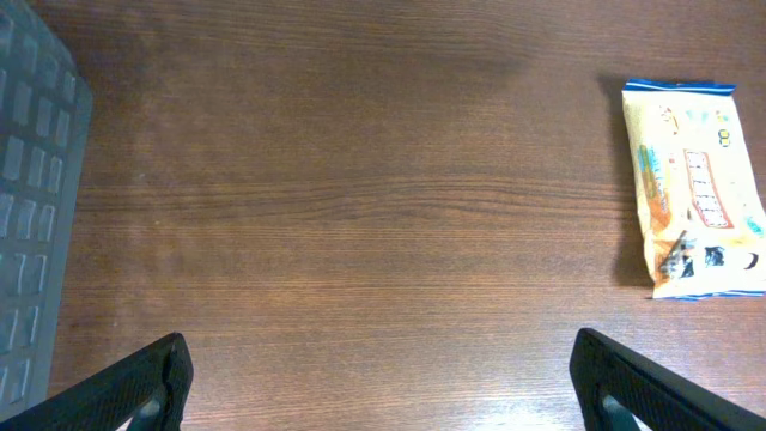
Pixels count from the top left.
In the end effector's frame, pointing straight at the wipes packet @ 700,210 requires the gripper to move down.
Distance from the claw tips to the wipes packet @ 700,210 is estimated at 42.2 centimetres.
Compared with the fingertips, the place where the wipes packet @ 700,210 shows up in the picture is higher.
